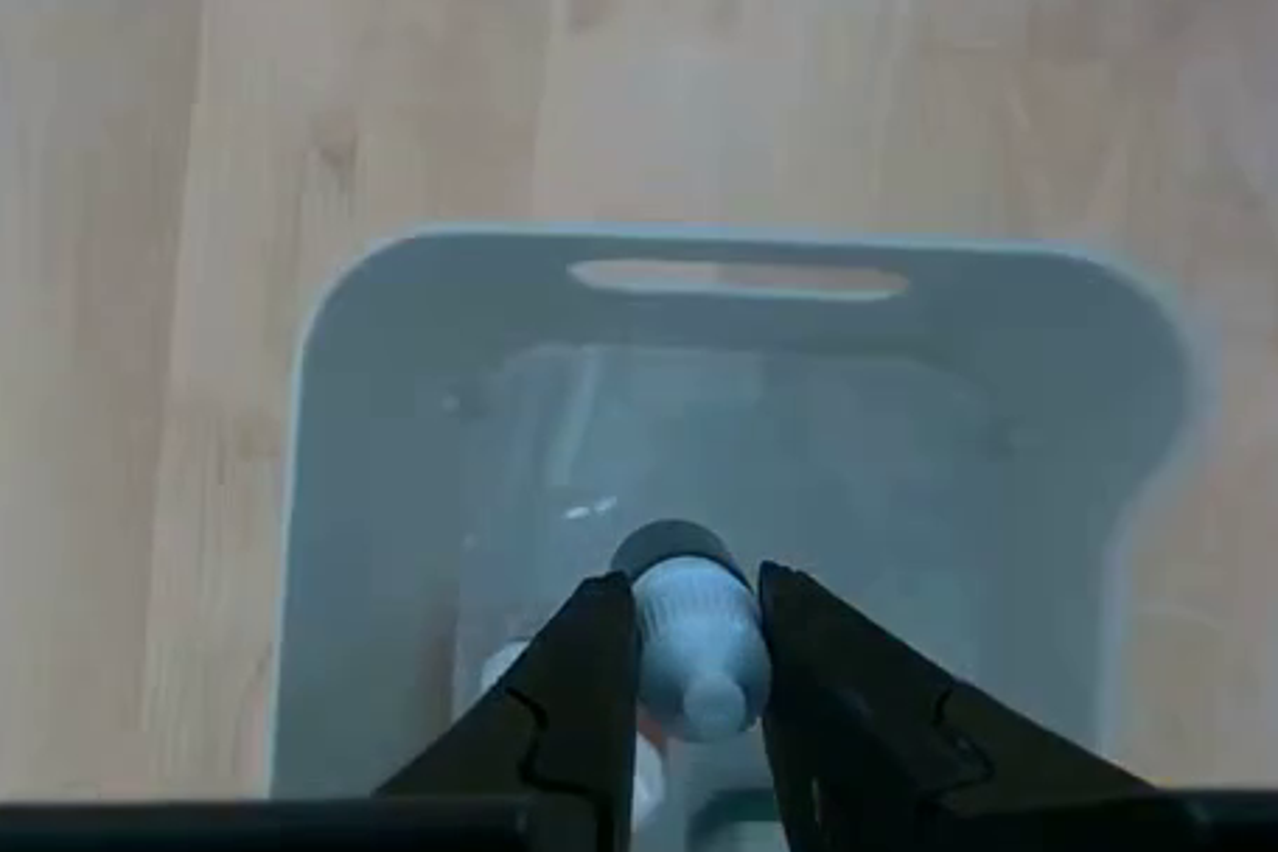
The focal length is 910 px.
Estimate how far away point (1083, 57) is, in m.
0.204
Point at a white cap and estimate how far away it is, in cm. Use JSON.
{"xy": [702, 671], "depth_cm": 9.0}
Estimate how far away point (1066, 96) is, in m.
0.205
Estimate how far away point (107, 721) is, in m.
0.234
